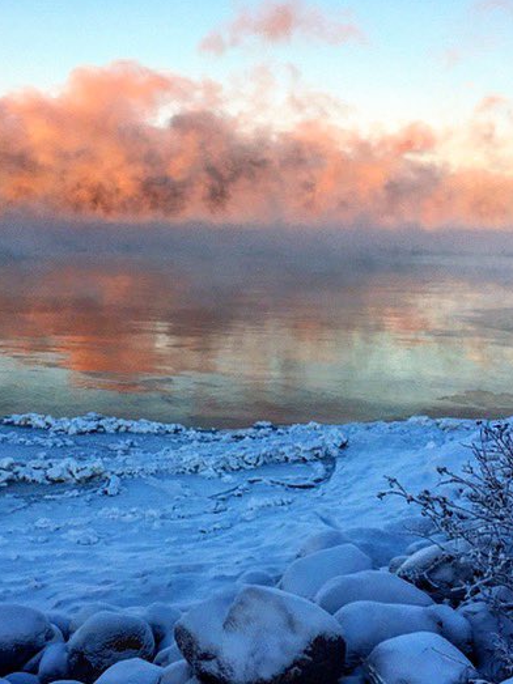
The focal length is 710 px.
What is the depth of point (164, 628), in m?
4.734
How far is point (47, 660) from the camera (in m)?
4.234
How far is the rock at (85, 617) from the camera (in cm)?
483.2
